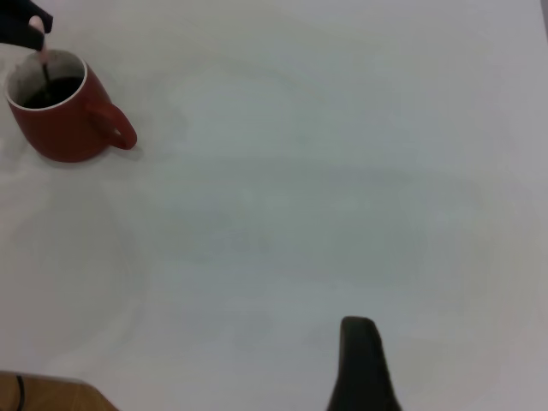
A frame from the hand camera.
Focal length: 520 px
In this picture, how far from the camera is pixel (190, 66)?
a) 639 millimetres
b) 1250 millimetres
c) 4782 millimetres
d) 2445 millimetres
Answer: a
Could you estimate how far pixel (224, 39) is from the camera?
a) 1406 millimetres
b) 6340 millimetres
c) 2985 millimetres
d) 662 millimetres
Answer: d
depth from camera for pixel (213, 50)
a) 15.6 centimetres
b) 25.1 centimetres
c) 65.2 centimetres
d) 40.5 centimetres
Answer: c
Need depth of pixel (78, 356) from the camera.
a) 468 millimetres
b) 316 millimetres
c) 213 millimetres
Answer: a
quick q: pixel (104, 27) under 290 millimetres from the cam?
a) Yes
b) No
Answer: b
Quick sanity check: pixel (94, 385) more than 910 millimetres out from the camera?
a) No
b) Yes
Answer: a
